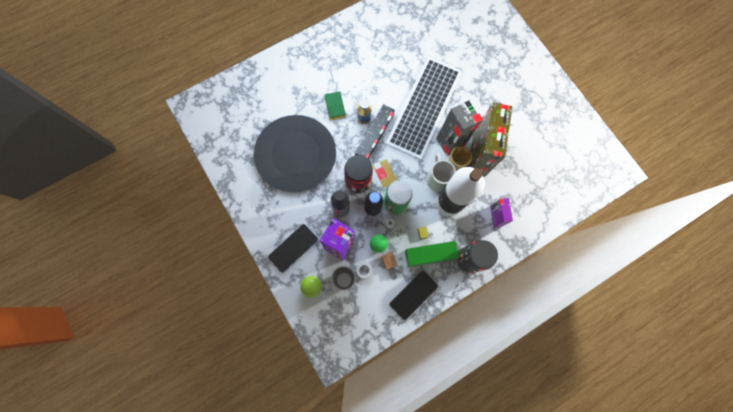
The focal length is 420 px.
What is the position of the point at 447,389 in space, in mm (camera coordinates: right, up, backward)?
(368, -830, -1901)

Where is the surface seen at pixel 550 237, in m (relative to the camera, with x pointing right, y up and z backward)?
(0.591, -0.101, -1.347)

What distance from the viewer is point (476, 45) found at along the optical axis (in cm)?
149.9

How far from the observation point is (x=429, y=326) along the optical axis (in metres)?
1.90

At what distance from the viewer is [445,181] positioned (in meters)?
1.38

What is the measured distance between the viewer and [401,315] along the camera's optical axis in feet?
4.17

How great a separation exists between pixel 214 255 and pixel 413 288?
112.6 cm

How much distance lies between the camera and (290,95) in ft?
4.70

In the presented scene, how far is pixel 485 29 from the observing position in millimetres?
1515

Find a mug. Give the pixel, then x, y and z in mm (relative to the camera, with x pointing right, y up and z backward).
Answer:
(440,173), at (243, 106, -1380)

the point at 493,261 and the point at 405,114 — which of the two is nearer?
the point at 493,261

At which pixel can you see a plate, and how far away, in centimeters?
(294, 153), 138.1 centimeters

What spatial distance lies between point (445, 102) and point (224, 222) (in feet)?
4.00

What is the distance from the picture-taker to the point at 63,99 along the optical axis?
2165 millimetres

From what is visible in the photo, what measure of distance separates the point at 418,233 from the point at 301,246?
1.214 ft

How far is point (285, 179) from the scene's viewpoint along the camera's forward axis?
1.35 m

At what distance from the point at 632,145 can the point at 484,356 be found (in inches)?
69.02

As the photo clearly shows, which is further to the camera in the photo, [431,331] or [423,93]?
[431,331]

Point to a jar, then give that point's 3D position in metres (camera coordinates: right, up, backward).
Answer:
(358, 173), at (-0.023, 0.095, -1.235)

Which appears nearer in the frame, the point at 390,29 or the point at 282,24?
the point at 390,29
